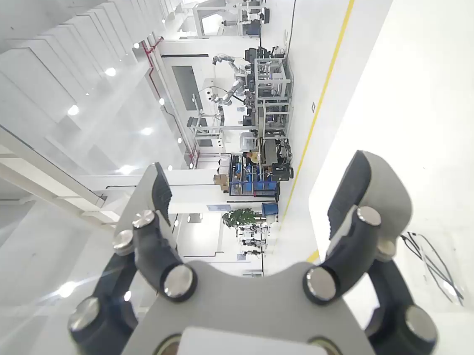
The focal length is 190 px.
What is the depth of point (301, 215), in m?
3.323
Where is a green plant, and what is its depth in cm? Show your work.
Pixel: (240, 217)
Endpoints: (222, 220), (254, 215)
Apparent size = √((254 − 222)² + (220 − 215)²) = 32 px
True size ≈ 107.2 cm
Distance = focal length × true size / apparent size = 190 × 107.2 / 32 = 636.5 cm
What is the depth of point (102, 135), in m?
4.697
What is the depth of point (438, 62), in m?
0.257
